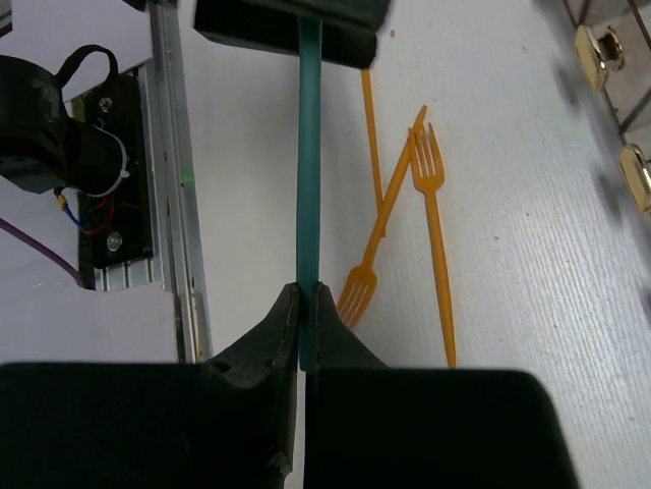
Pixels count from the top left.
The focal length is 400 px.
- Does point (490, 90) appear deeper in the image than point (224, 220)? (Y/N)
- N
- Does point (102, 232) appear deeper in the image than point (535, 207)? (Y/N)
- Y
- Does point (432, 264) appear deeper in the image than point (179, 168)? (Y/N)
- N
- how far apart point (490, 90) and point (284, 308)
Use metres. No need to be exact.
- about 0.26 m
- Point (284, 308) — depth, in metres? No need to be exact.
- about 0.12 m
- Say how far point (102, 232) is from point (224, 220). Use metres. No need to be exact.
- about 0.14 m
